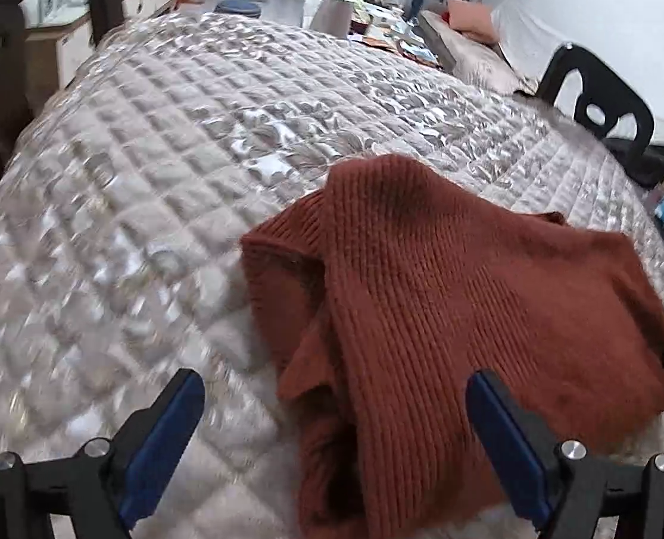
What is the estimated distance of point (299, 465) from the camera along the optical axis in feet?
0.473

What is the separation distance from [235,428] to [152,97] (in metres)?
0.262

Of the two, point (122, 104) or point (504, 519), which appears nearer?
point (504, 519)

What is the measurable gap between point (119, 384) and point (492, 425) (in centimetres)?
14.9

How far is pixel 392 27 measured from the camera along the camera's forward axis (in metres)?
1.579

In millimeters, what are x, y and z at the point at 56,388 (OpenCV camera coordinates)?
(-124, 54, 125)

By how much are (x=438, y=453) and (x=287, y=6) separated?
3738 millimetres

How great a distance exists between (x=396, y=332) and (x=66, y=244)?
0.586 ft

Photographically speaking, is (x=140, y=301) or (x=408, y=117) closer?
(x=140, y=301)

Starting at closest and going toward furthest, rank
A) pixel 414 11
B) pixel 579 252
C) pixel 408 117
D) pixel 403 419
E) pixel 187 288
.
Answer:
pixel 403 419 < pixel 187 288 < pixel 579 252 < pixel 408 117 < pixel 414 11

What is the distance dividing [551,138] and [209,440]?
637 millimetres

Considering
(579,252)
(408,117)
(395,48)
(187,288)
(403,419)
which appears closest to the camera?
(403,419)

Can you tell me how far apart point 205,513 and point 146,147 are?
0.733ft

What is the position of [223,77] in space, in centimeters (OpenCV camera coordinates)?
(-10.2, -18.1, 30.1)

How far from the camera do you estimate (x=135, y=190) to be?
0.199 metres

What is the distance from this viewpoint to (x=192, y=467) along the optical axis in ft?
0.426

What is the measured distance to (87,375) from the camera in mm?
134

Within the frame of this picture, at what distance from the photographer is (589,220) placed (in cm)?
37.8

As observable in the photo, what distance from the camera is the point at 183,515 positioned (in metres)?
0.116

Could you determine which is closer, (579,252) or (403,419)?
(403,419)

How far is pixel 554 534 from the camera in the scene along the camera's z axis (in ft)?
0.143

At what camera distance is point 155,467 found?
0.071m

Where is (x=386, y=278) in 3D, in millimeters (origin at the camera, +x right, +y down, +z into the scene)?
(23, 4, 155)
